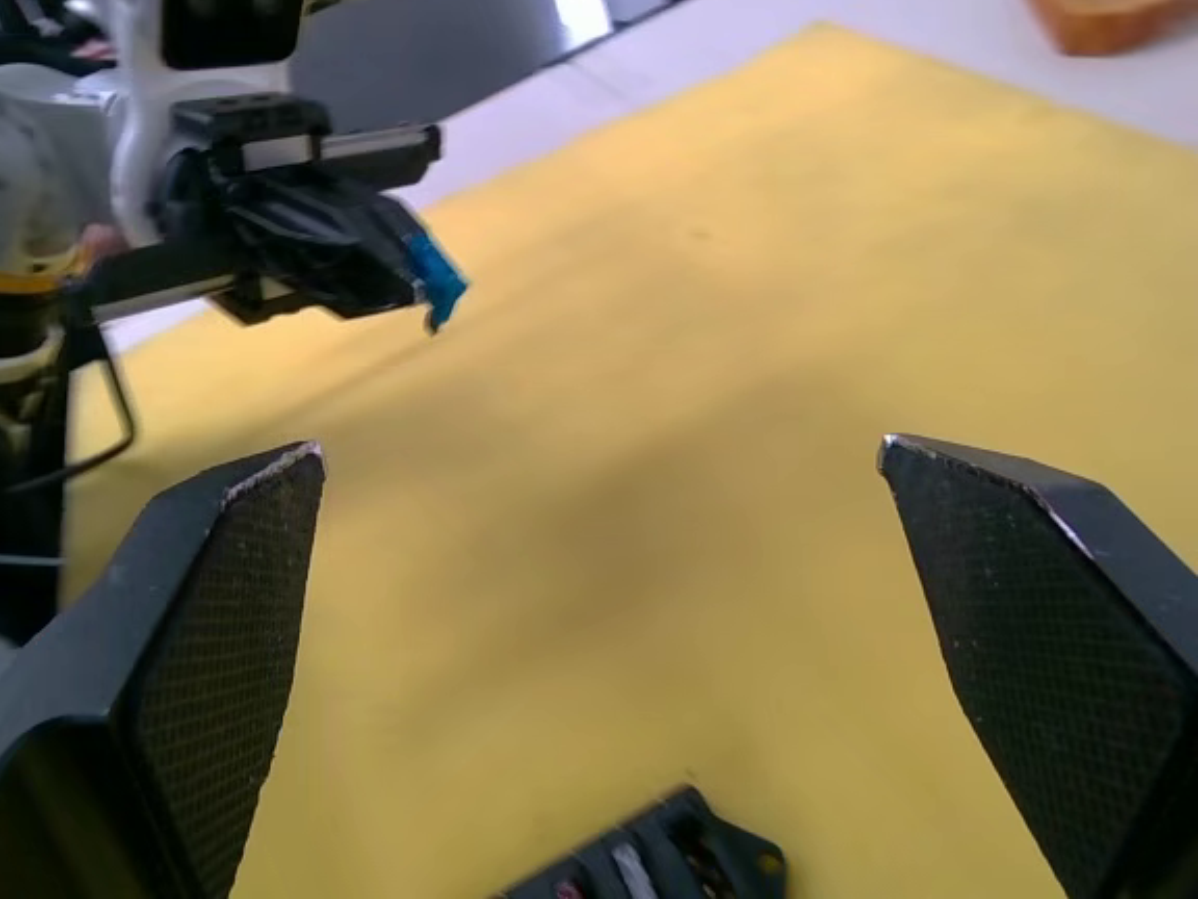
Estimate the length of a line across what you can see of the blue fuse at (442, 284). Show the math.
Physical size ≈ 2.0 cm
Opposite edges: (431, 240), (450, 317)
Size in pixels = √((450 - 431)² + (317 - 240)²) = 79 px
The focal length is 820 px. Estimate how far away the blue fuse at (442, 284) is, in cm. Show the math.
Distance = focal length · physical size / size in pixels = 820 · 2.0 / 79 = 20.8 cm
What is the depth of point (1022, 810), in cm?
7.6
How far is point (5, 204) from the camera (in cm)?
27.3
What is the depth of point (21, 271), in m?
0.294
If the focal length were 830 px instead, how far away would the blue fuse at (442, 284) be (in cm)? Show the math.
Distance = focal length · physical size / size in pixels = 830 · 2.0 / 79 = 21.0 cm
